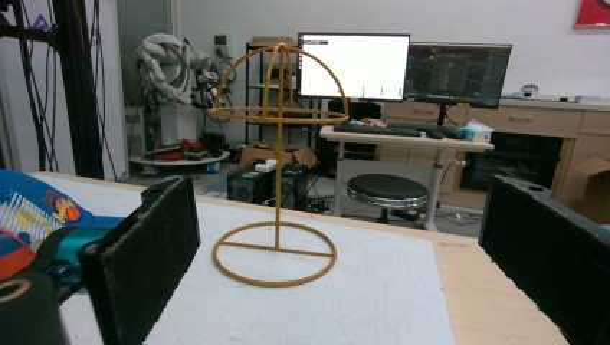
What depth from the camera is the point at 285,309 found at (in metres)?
0.30

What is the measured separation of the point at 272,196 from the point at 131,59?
83.35 inches

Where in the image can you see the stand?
[278, 173]

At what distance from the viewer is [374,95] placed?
5.714 feet

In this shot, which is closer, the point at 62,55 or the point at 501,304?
the point at 501,304

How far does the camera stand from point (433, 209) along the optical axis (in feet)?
6.09

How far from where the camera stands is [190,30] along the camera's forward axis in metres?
3.42

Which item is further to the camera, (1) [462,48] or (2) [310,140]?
(2) [310,140]

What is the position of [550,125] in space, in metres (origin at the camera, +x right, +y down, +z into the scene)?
(1.685, -0.317, 2.130)

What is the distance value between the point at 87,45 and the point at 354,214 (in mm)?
1745

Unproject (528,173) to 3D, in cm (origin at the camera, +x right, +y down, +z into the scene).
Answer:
(164.3, 1.0, 227.8)

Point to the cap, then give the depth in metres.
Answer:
[36,216], 0.303 metres

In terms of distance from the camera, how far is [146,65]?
98.95 inches

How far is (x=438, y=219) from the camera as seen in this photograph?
7.315 feet

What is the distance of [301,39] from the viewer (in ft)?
5.74

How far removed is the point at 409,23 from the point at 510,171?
151.2 cm

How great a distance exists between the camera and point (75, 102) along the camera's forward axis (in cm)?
126.7

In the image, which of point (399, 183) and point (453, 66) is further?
point (453, 66)

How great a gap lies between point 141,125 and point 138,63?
519mm
